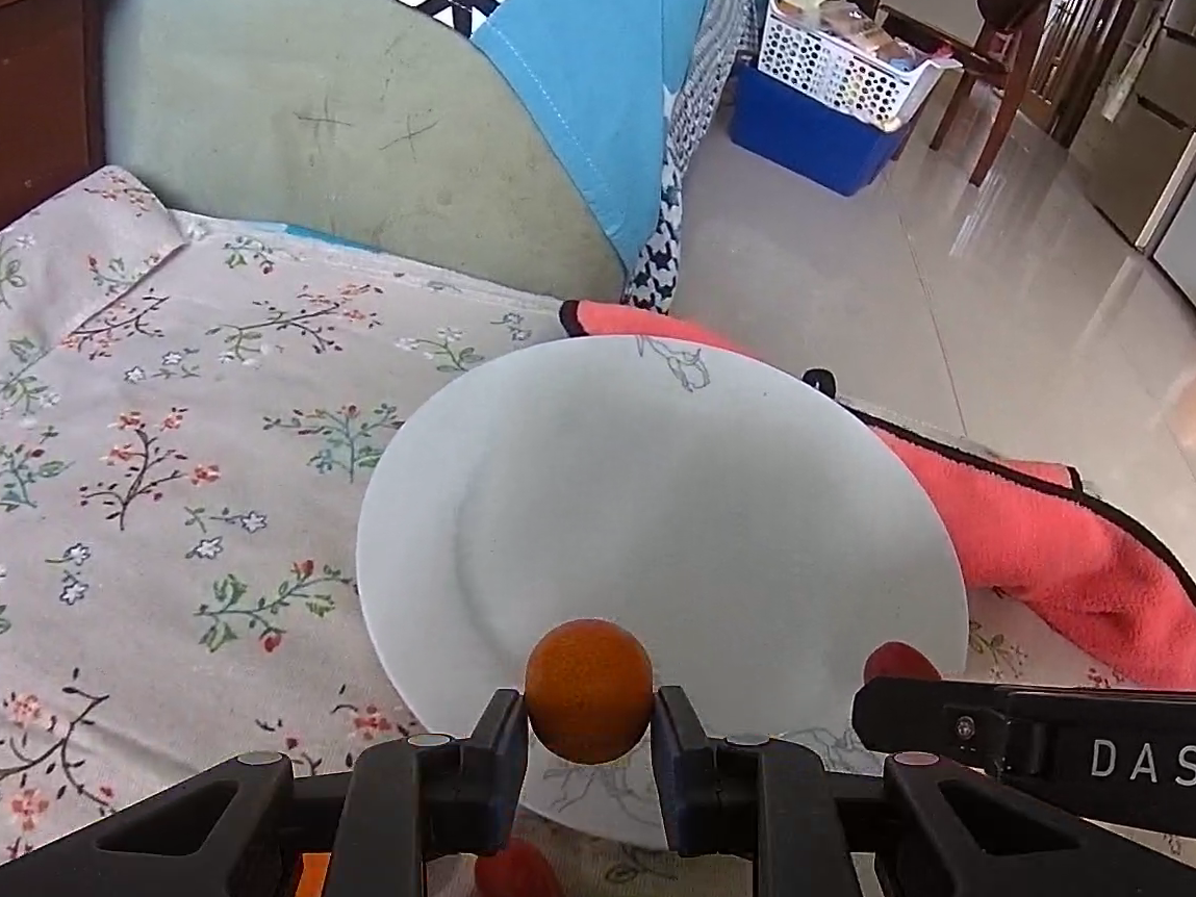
Determine the physical width of the brown fruit at pixel (585, 672). I need it in meters.
=> 0.024
how far the brown fruit at pixel (585, 672) from the white plate at pixel (678, 493)
I need it in meters.
=> 0.149
What's the camera depth reading for the pink towel in meters?
=> 0.278
farther from camera: the white plate or the brown fruit at pixel (585, 672)?
=> white plate
